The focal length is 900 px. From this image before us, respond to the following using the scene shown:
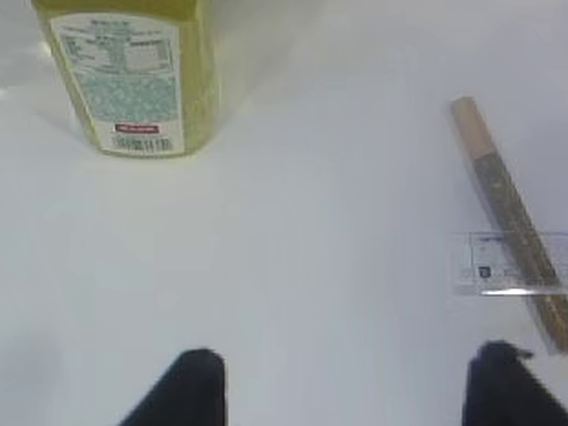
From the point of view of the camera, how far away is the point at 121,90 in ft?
1.158

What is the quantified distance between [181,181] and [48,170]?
61 millimetres

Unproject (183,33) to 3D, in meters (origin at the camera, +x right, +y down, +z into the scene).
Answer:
(-0.036, -0.064, 0.320)

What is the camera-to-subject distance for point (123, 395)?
0.386 m

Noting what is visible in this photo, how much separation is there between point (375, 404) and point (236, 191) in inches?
4.54

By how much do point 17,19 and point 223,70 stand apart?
0.341 ft

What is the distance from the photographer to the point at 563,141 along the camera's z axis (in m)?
0.435

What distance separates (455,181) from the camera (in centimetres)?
42.5

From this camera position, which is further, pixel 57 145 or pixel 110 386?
pixel 57 145

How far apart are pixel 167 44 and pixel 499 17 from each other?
0.210m

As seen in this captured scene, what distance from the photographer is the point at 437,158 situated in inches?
16.90

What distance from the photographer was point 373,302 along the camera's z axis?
0.404 meters

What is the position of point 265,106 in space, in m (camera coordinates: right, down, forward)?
(-0.009, -0.052, 0.435)

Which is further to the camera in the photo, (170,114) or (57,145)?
(57,145)

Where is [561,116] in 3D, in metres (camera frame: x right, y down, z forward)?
(0.138, -0.048, 0.440)

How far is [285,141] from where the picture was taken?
0.429 meters

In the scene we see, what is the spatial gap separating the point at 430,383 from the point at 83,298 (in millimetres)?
156

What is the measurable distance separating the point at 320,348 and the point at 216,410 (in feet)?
0.955

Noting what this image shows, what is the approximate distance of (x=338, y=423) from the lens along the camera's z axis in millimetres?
385

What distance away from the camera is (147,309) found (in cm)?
39.9
